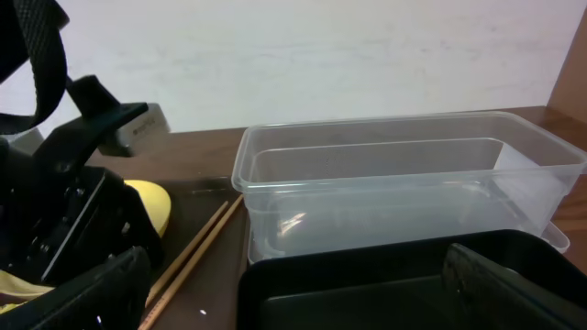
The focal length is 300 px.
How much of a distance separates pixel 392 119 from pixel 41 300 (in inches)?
13.72

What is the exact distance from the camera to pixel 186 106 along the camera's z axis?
0.59 meters

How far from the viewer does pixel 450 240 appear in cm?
26.7

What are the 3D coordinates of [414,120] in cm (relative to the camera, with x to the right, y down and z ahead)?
(14.6, -5.1, 35.2)

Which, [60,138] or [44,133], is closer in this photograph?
[60,138]

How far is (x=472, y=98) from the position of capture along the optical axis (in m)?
0.60

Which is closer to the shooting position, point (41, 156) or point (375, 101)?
point (41, 156)

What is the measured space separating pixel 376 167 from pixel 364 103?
25.2 centimetres

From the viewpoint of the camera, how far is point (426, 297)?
25.9 centimetres

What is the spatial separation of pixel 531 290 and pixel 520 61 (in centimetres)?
67.9

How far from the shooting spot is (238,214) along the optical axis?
1.220 feet

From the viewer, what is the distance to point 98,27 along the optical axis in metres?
0.51

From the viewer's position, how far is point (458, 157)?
374 millimetres

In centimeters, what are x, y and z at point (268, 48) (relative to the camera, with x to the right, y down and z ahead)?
(-4.1, -21.0, 54.0)

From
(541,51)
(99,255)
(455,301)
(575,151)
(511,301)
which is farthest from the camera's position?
(541,51)

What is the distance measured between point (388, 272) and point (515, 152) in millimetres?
205

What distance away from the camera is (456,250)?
0.09 m
